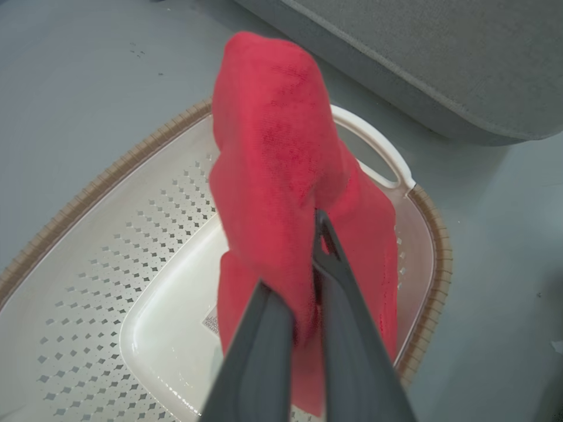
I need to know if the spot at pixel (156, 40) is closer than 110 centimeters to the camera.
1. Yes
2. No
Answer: 1
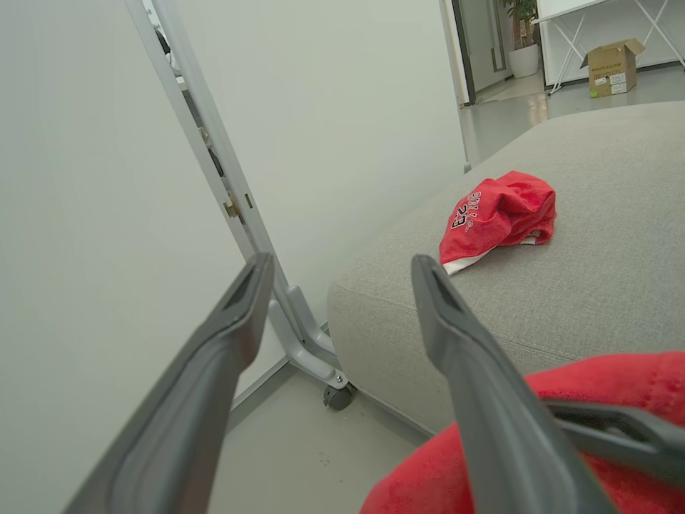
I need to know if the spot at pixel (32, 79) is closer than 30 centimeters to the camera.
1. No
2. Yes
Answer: 1
